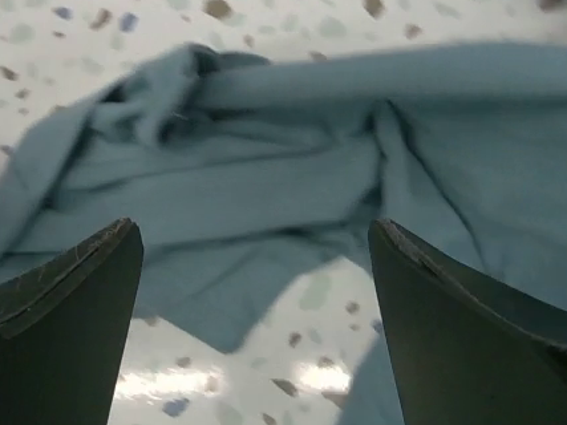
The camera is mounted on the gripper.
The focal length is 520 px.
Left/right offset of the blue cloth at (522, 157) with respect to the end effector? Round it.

right 13 cm

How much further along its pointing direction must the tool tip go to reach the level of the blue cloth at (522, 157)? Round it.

approximately 8 cm

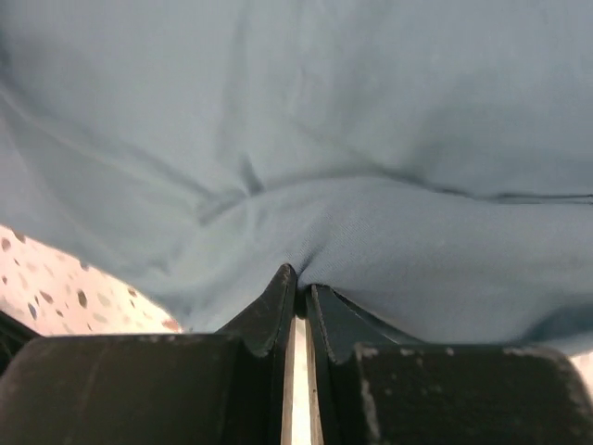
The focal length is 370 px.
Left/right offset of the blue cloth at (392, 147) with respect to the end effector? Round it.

right 5 cm

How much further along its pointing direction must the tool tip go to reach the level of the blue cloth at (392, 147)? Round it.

approximately 8 cm

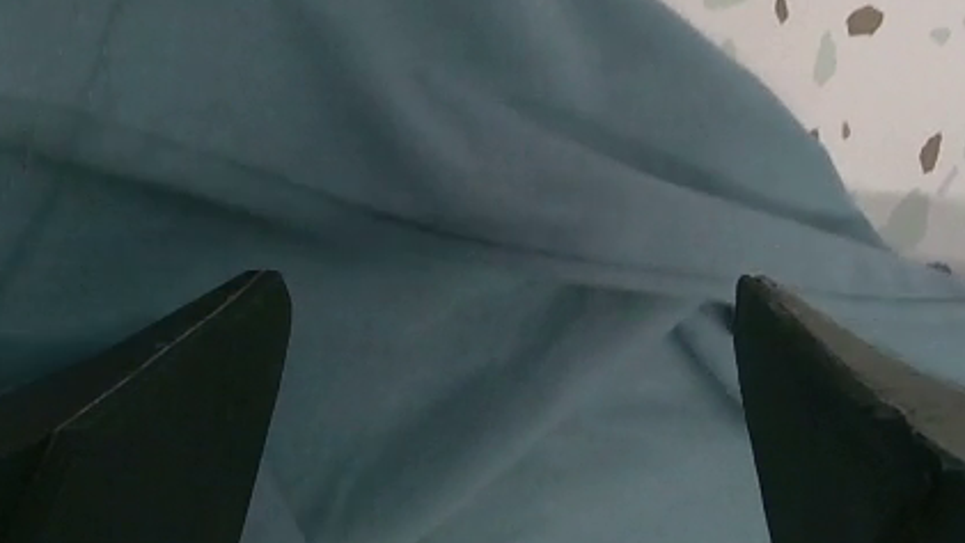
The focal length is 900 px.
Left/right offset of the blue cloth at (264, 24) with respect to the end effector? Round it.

left 4 cm

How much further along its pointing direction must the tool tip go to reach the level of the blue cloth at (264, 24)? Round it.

approximately 4 cm

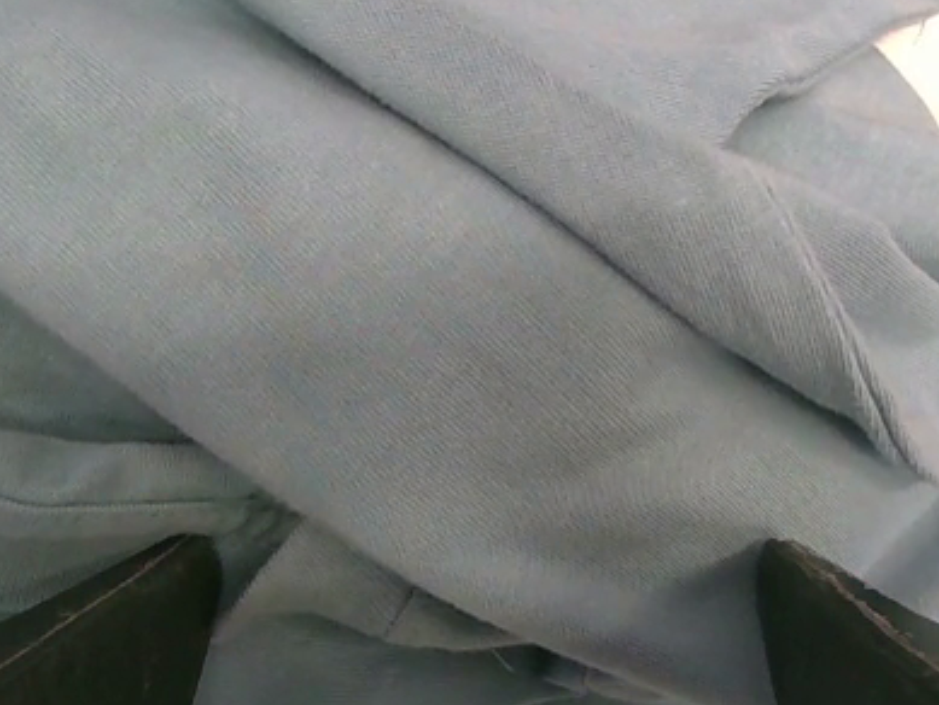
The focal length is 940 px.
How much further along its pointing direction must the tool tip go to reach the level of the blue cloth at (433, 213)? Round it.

approximately 3 cm

